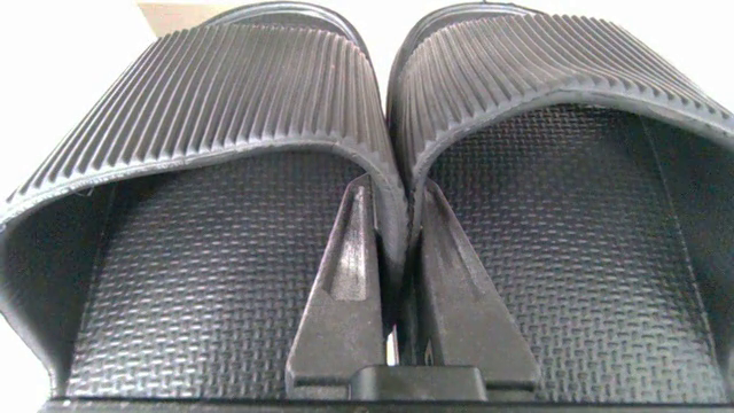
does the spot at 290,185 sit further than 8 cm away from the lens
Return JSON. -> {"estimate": true}
